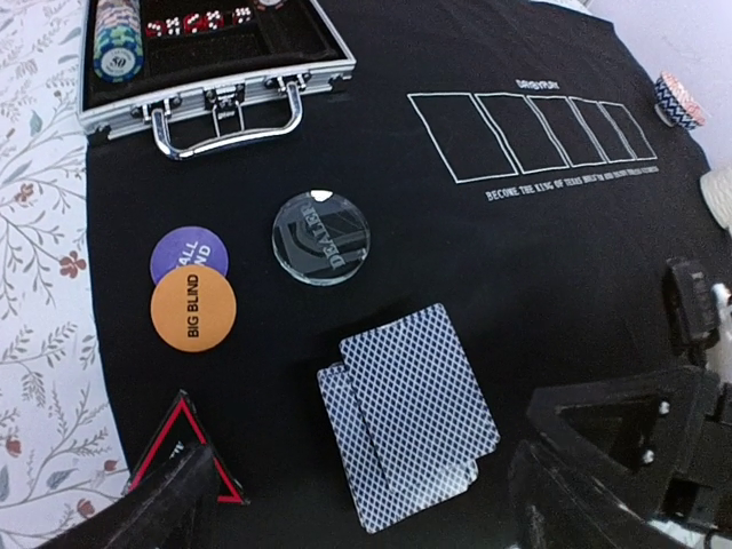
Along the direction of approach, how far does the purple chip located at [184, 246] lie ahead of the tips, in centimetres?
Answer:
13.5 centimetres
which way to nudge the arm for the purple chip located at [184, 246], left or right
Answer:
Left
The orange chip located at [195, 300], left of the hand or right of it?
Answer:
Left
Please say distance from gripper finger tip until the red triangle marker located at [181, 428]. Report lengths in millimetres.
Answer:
124 millimetres
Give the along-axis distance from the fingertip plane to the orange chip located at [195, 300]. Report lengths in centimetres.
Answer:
11.1 centimetres
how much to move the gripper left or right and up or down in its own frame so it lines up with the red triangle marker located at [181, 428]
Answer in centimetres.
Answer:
Left 9.2 centimetres and down 5.9 centimetres
